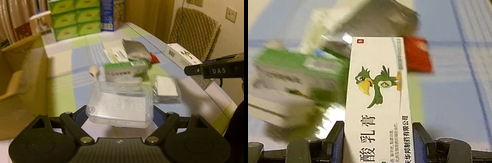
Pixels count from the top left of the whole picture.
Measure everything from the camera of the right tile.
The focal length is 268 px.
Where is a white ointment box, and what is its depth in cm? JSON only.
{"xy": [377, 120], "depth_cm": 13.2}
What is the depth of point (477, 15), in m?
0.448
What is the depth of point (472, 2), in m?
0.483
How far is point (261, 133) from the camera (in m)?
0.285
